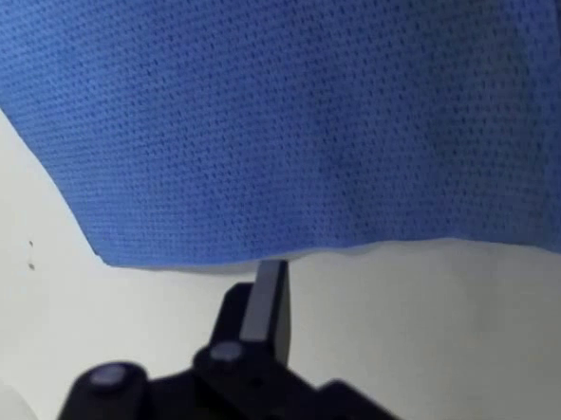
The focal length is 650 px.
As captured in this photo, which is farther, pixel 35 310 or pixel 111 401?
pixel 35 310

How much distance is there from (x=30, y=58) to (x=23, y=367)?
0.817 ft

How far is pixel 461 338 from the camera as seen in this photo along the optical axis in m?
0.24

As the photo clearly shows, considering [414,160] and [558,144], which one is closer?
[558,144]

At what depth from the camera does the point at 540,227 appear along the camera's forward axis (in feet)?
0.63

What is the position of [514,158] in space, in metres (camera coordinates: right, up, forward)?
(0.069, 0.015, 0.187)

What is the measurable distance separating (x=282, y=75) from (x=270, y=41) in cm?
1.2

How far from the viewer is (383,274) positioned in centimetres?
24.7

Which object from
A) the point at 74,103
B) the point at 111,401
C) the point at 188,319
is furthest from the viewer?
the point at 188,319

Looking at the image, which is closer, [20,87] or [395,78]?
[395,78]

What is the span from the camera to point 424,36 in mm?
187

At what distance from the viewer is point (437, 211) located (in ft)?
0.70

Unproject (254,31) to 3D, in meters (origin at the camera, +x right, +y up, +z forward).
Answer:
(-0.008, 0.059, 0.217)

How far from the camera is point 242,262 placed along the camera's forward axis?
278mm

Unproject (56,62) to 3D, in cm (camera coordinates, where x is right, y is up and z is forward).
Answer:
(-9.0, 6.1, 27.3)

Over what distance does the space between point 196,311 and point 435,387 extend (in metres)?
0.12

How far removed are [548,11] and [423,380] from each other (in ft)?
0.52

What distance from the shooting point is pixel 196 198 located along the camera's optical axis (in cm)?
27.1

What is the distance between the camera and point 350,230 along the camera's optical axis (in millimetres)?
238

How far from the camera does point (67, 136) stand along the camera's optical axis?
292 millimetres

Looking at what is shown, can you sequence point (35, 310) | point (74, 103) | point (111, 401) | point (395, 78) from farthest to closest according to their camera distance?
point (35, 310), point (74, 103), point (395, 78), point (111, 401)

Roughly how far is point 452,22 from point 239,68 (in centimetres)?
7.8

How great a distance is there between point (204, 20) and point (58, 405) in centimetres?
32.3
